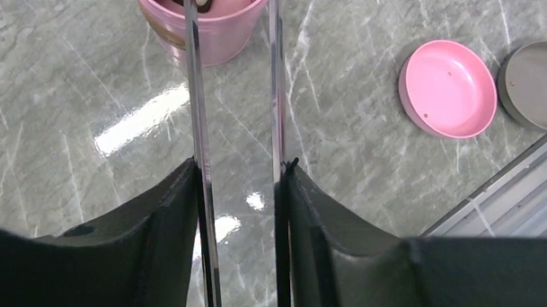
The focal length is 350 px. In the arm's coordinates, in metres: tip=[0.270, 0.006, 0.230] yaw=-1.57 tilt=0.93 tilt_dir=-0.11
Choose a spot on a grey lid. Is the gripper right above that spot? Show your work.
Grey lid: pixel (524, 73)
Spot straight below the gripper: (223, 152)
Gap right in the image ≈ 0.361 m
Gap up in the image ≈ 0.096 m
Image right, in the arm's axes = (cos(yaw), sin(yaw)) = (cos(-1.57), sin(-1.57)) = (0.001, -1.000)
Image up, in the arm's axes = (-sin(yaw), cos(yaw)) = (1.000, 0.001)
Move = gap right · image right + gap up · image up = 0.361 · (0.001, -1.000) + 0.096 · (1.000, 0.001) = (0.096, -0.361) m
Target = tip + move = (0.270, 0.006) + (0.096, -0.361) = (0.366, -0.355) m
Length of the move = √(0.096² + (-0.361)²) = 0.374 m
Lined up (within 0.02 m)? 0.374 ≥ 0.02, so no
